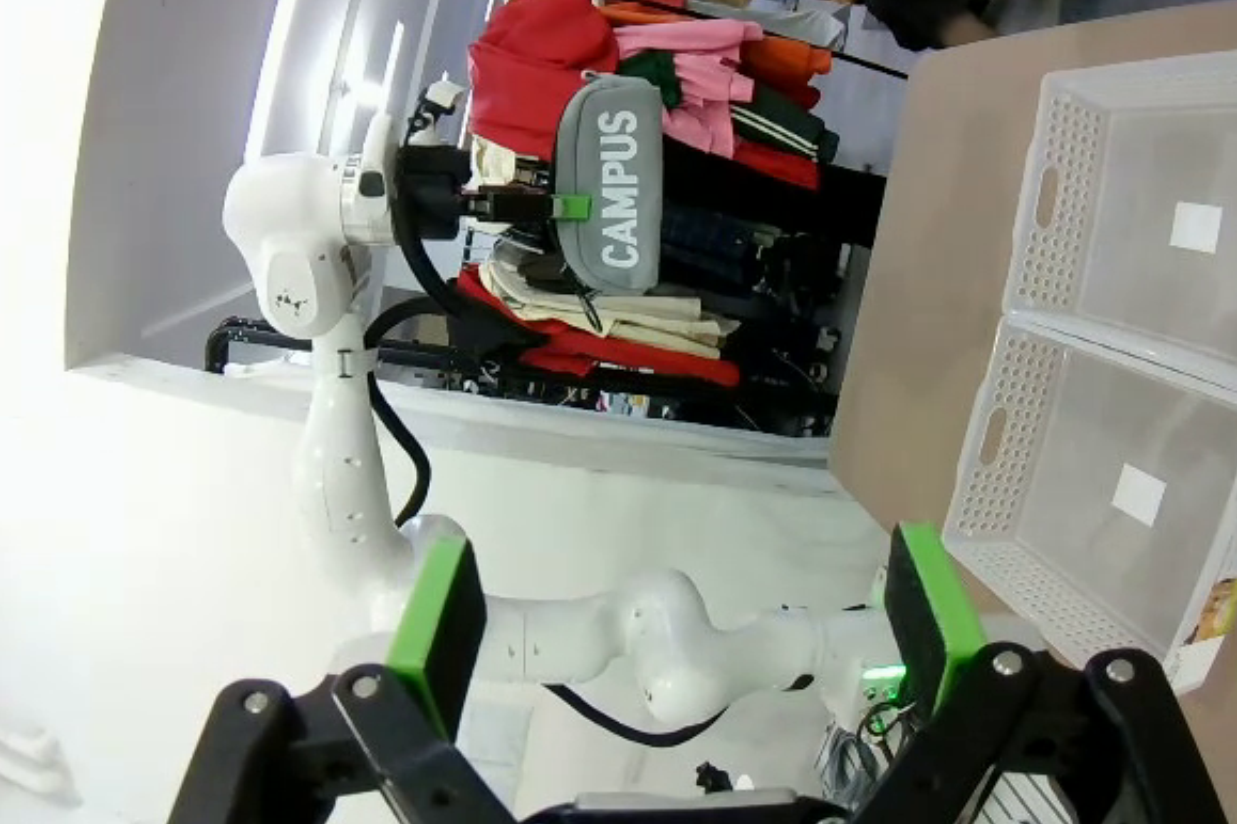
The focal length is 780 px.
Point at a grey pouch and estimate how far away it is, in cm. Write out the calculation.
Location: (607, 163)
Endpoints: (607, 75), (607, 293)
Size in pixels = 293 − 75 = 218 px
Actual size ≈ 20.6 cm
Distance = focal length × actual size / size in pixels = 780 × 20.6 / 218 = 73.7 cm
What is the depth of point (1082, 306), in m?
0.61
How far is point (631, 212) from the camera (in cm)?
71.9
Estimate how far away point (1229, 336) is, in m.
0.45
